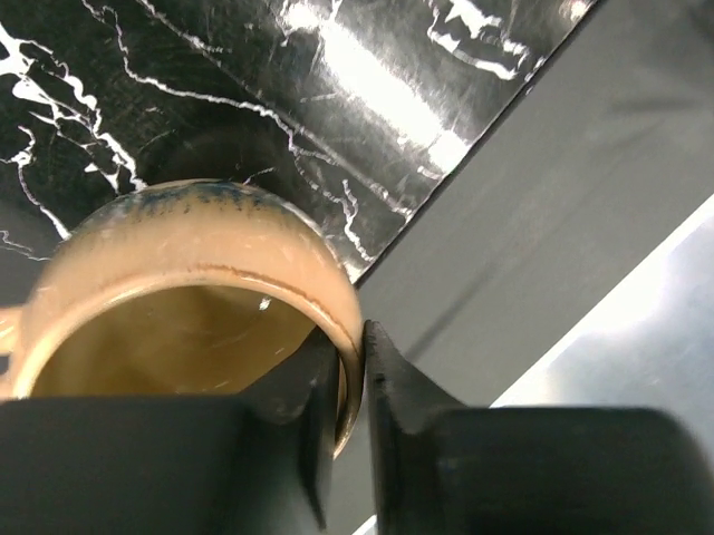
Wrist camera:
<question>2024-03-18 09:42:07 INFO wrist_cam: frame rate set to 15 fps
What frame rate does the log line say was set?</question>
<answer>The frame rate was set to 15 fps.</answer>
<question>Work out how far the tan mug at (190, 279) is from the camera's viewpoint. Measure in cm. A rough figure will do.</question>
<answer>10</answer>
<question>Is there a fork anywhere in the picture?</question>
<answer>No, there is no fork in view.</answer>
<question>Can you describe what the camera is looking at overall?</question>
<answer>A tan, glossy mug is seen from above, with dark gripper fingers at its rim. It is over a black surface with white veins, next to a plain grey area. A paler, shiny surface shows at the lower right.</answer>
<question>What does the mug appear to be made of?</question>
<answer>It looks like glazed ceramic.</answer>
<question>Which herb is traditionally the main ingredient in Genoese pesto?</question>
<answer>Basil</answer>
